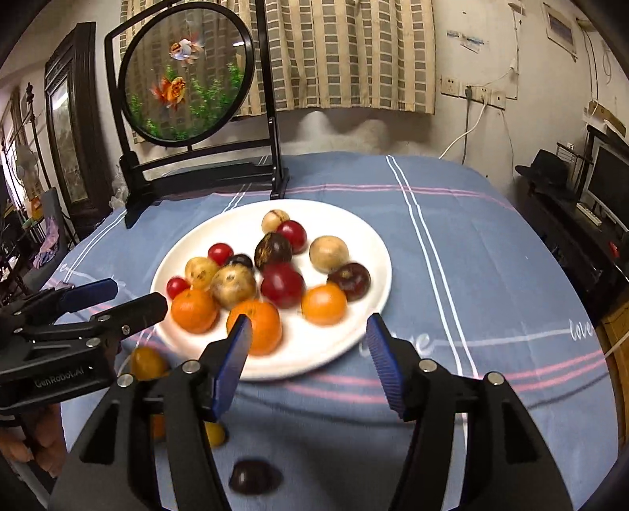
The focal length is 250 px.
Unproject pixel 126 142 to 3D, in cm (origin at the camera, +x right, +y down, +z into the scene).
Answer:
(-40.7, -24.7, 36.8)

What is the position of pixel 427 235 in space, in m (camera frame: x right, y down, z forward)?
(0.145, -0.026, 0.291)

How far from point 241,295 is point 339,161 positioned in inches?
15.99

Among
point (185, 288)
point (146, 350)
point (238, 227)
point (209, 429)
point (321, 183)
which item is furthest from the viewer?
point (321, 183)

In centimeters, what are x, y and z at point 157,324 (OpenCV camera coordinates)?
(-14.1, 6.2, 18.0)

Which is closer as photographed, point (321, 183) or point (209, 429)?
point (209, 429)

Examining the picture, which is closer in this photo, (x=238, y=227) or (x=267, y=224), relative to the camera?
(x=267, y=224)

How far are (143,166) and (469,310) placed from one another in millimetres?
611

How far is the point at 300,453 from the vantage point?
0.418 feet

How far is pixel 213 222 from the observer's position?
316mm

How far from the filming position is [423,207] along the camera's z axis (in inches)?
13.36

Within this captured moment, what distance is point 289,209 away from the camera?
1.095 feet

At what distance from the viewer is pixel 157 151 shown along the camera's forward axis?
3.458 ft

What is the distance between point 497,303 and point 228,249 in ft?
0.989

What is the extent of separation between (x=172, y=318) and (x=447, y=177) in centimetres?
50.6

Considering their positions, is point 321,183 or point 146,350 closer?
point 146,350

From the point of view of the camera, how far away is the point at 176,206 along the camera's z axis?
0.433 meters

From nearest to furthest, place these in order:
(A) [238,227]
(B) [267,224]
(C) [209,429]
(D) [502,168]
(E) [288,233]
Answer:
(C) [209,429] < (E) [288,233] < (B) [267,224] < (A) [238,227] < (D) [502,168]

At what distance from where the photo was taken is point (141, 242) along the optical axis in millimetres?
348

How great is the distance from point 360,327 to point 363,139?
0.965 metres

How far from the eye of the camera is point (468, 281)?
0.743ft

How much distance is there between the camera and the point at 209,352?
0.276 feet

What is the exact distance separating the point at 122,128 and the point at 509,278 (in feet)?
2.356
